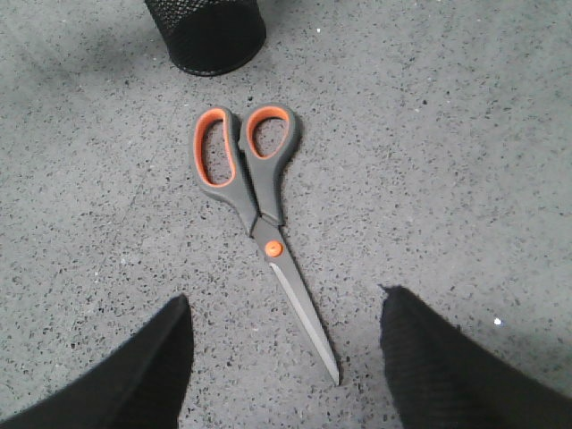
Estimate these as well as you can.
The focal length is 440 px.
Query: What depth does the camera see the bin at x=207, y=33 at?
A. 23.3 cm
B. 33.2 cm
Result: B
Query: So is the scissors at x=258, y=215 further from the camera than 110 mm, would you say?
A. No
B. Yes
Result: B
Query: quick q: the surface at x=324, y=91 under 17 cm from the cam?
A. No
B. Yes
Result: A
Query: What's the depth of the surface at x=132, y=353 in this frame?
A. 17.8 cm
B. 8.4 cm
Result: B
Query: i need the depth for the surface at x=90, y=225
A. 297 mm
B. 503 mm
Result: A
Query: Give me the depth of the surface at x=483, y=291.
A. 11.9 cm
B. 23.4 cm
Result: B
